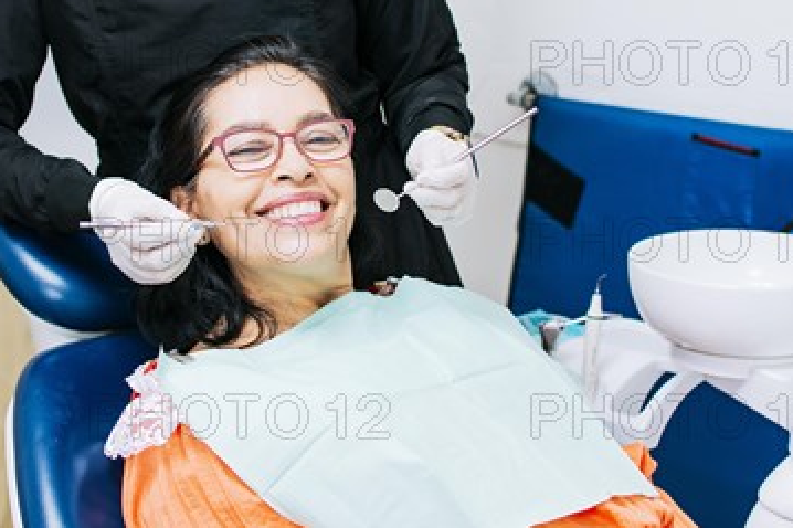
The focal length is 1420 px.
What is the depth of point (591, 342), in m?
1.530
